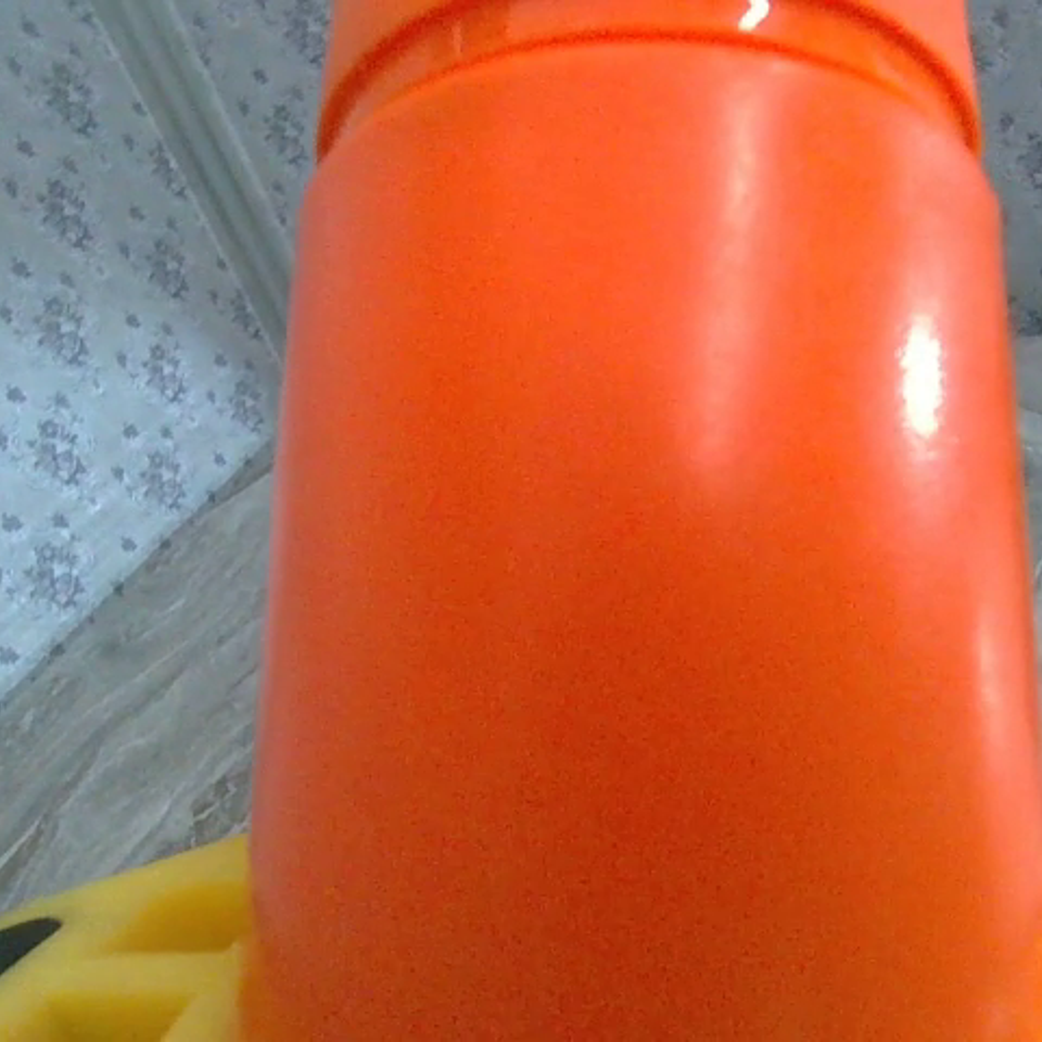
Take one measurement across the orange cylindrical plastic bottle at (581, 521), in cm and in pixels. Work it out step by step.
Real size ~ 5.0 cm
Endpoints: (276, 521), (1021, 521)
Apparent size = 1021 - 276 = 745 px
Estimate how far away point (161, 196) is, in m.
0.690
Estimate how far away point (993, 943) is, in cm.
5.0
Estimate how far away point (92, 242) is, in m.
0.629
